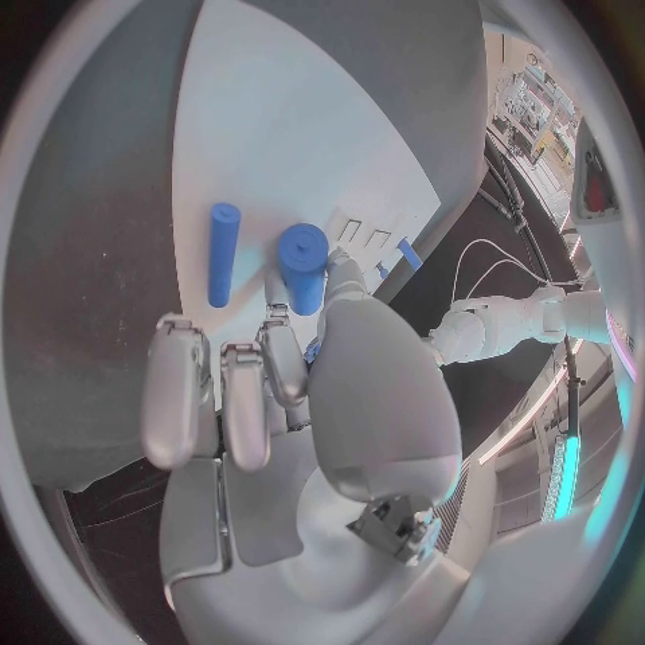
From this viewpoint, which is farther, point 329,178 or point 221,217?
point 329,178

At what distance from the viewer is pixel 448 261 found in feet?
2.004

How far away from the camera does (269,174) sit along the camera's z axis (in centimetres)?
7.9

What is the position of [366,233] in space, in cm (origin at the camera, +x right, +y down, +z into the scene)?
(4.5, -6.4, 15.2)

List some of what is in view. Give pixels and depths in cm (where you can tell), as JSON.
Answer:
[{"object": "cylinder", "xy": [301, 266]}, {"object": "slimmer blue peg", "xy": [225, 254], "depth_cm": 8.0}]

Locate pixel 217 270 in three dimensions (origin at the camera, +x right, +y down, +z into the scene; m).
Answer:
(-0.051, -0.021, 0.084)

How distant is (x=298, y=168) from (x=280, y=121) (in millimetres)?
26

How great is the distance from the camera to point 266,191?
8.5 centimetres

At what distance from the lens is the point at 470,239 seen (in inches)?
20.57

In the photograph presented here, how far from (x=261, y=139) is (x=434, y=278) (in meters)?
0.820

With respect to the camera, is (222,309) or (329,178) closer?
(329,178)

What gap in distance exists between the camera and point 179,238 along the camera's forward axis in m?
0.071

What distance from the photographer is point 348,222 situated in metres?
0.130

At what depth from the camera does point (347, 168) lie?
0.104 meters

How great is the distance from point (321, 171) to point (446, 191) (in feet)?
0.975

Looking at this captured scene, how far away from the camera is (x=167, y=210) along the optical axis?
6.1cm

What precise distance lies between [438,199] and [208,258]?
0.341m

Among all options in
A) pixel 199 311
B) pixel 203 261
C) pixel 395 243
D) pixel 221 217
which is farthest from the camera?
pixel 395 243
